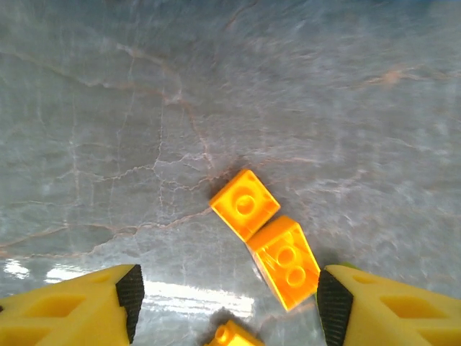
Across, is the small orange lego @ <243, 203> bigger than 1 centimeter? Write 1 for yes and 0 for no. 1
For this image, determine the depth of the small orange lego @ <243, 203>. It's about 16.9 centimeters away.
